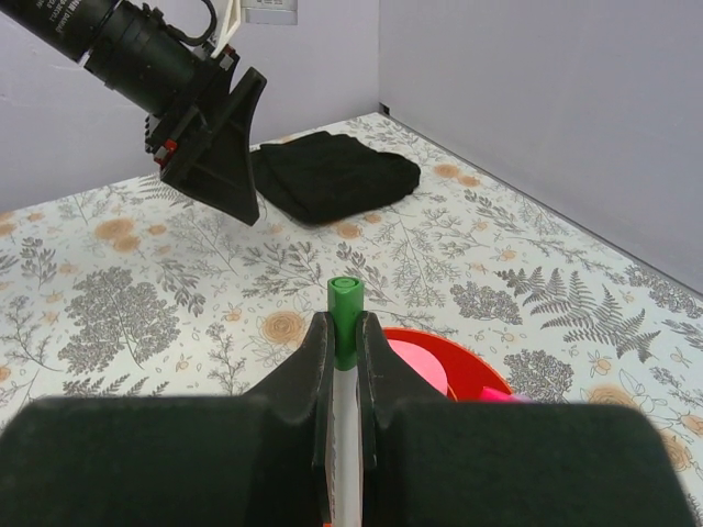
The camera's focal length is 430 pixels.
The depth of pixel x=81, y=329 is 41 cm.
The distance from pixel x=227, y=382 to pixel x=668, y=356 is 39 cm.
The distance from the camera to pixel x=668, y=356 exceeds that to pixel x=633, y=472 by 35 cm.
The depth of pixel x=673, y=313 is 41 cm.
